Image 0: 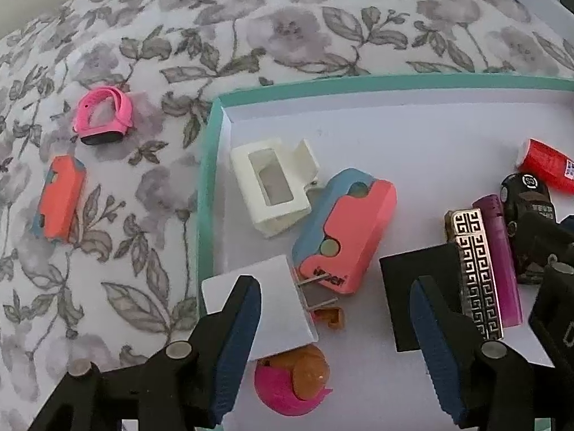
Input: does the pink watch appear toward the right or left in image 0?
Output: Left.
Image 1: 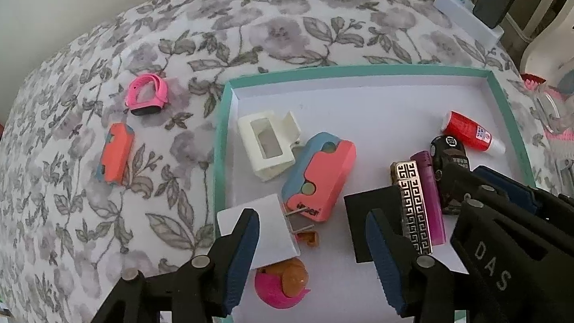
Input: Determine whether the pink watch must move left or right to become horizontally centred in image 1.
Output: Right.
